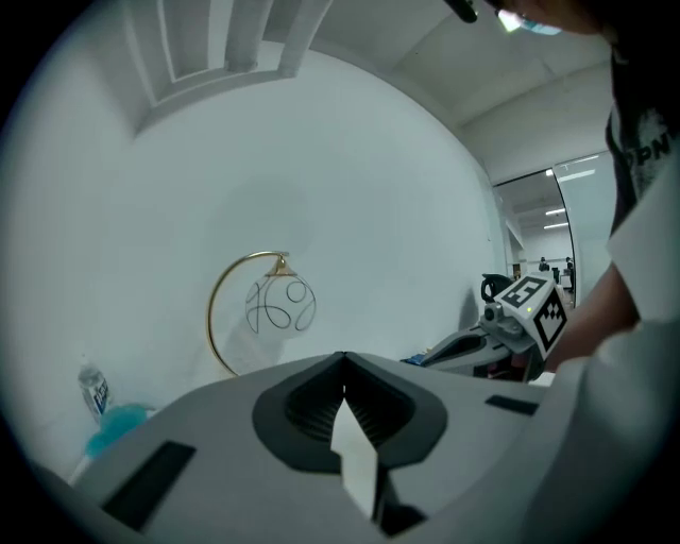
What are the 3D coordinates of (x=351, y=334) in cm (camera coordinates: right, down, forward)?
(3.3, 19.7, 48.1)

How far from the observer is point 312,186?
0.448 m

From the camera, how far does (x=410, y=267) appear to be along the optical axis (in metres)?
0.610

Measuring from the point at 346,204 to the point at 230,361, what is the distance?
563 millimetres

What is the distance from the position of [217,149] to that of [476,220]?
1.572m

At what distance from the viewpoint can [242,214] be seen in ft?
1.188

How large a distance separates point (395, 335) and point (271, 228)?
549mm

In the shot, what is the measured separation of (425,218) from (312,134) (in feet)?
1.924

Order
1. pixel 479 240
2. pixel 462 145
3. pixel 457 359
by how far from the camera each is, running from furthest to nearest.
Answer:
pixel 462 145 → pixel 479 240 → pixel 457 359

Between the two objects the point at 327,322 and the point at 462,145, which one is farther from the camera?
the point at 462,145

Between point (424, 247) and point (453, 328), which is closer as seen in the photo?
point (424, 247)

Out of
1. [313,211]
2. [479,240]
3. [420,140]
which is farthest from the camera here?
[479,240]

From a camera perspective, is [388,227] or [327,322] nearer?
[327,322]

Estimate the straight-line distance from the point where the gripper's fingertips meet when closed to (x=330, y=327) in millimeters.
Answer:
363

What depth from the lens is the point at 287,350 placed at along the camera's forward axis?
39.5 cm

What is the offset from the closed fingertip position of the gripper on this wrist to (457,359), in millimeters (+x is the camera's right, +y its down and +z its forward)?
(131, 53, 43)

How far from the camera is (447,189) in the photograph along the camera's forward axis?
817 millimetres

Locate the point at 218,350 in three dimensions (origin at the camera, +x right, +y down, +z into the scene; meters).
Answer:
(-0.303, 0.196, 0.318)

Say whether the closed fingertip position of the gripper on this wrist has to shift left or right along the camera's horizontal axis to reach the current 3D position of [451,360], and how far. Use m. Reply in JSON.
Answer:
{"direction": "right", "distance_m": 0.125}

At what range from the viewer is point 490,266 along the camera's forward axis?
1.101 m

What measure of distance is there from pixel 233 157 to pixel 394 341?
31.48 inches

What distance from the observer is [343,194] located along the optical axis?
0.492m

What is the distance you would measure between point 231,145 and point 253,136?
2.90 inches

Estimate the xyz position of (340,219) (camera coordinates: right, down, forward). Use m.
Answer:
(0.000, -0.161, 0.483)

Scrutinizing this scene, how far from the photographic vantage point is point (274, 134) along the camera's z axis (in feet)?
1.296

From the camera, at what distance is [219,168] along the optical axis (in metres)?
0.329

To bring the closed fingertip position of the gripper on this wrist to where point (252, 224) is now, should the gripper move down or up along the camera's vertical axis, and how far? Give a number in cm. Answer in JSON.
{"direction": "up", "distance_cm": 17.3}
